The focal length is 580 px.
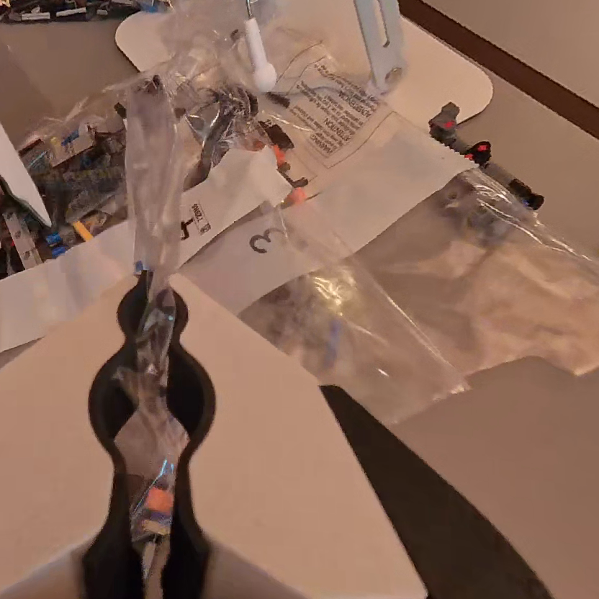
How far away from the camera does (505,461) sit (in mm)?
263

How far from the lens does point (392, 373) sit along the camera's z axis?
0.282 meters

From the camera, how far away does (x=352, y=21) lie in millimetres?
428

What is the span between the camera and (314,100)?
352 millimetres

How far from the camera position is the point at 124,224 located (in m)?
0.288

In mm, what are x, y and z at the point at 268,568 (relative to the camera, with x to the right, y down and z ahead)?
(-4, 31, 66)

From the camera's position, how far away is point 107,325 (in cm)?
10.4

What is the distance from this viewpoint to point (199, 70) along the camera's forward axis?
0.328 m

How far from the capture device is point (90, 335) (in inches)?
3.93

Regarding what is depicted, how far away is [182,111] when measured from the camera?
0.317 metres

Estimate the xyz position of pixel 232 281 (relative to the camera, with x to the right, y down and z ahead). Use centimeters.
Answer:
(-3.5, -0.9, 28.1)
